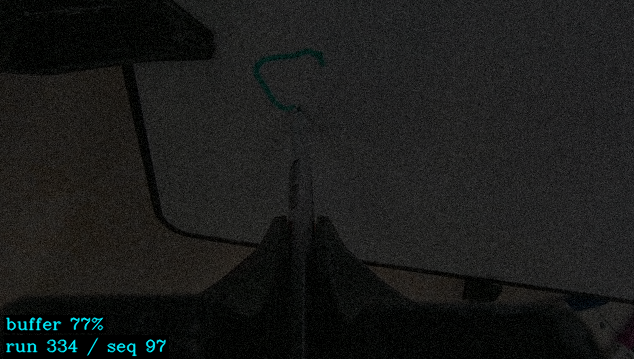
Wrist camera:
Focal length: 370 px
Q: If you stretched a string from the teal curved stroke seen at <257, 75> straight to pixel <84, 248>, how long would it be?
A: Estimated: 21.6 centimetres.
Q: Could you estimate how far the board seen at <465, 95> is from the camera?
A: About 17.4 centimetres.
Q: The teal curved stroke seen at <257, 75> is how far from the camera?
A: Around 17.4 centimetres.
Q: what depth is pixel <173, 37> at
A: The camera is 15.3 centimetres from pixel <173, 37>.
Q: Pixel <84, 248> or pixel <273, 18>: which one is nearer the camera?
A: Going with pixel <273, 18>.
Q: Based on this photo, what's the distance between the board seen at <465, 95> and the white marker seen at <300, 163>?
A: It comes to 8.6 centimetres.
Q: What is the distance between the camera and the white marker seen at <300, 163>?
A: 16.0 centimetres, roughly.
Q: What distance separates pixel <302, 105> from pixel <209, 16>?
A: Somewhere around 5.9 centimetres.
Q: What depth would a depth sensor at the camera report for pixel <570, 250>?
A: It's 26.0 centimetres away.
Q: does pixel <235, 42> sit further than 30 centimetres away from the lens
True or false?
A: false
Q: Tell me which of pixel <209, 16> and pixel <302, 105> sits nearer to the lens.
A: That's pixel <209, 16>.
